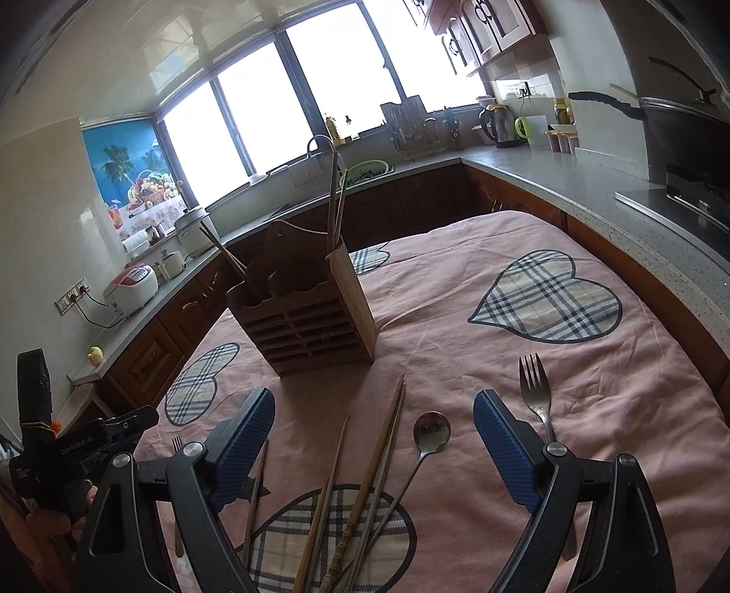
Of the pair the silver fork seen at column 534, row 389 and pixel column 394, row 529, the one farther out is the silver fork seen at column 534, row 389.
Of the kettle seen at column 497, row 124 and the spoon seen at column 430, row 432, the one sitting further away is the kettle.
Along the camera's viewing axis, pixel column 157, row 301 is 107 centimetres out.
